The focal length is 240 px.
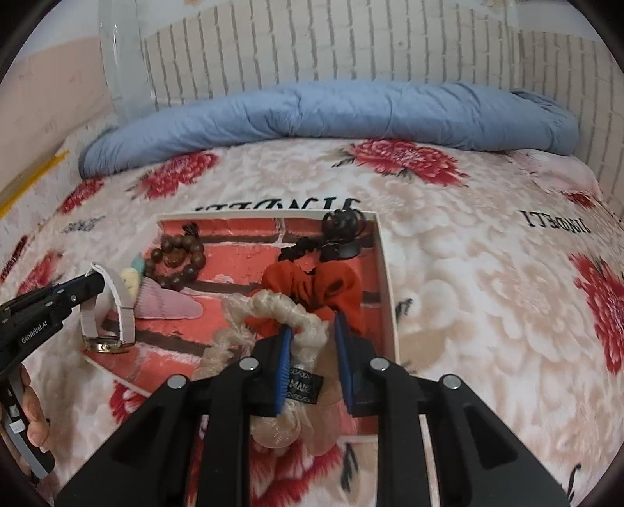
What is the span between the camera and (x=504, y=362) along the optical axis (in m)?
0.153

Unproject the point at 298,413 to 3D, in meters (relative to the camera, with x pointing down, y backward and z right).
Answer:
(0.071, -0.091, -0.006)

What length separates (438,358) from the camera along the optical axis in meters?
0.174

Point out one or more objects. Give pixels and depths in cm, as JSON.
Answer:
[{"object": "cream scrunchie", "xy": [272, 308], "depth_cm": 12.3}, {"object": "floral blanket", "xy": [487, 293], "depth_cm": 21.0}]

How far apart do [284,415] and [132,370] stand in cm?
19.4

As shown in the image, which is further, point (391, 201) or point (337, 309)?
point (391, 201)

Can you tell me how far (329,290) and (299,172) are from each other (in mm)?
315

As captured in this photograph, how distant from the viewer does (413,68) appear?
2.366ft

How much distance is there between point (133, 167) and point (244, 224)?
0.711 metres

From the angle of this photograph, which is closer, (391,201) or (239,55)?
(391,201)

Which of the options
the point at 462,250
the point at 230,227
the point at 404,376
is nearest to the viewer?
the point at 404,376

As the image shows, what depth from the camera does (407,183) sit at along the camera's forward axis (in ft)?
1.234

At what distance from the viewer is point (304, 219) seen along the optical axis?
0.978 ft

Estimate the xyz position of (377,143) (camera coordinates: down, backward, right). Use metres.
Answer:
(-0.291, -0.560, 0.167)

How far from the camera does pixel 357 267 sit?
260 millimetres

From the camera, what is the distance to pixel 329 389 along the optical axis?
4.06 inches

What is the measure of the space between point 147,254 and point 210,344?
0.197 metres

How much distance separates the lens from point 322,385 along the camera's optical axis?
101mm
